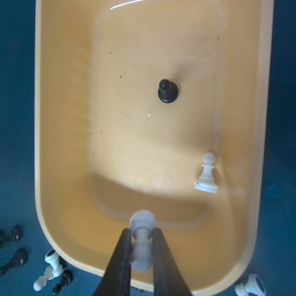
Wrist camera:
Operator: Figure out if the end effector must move up or down in its own image frame to point at the black pawn at x=168, y=90.
Robot: Up, in its own frame.
Operator: For alignment with the white pawn at x=206, y=174, would you move the gripper left or right?
Robot: Right, as far as I can tell.
Operator: Determine if the black pawn at x=168, y=90 is positioned left of the end effector.
Robot: No.
Operator: How far ahead, along the approach direction, is the white pawn at x=206, y=174 from the gripper fingers (mm)? A rough figure will do.
Robot: Still 63 mm.
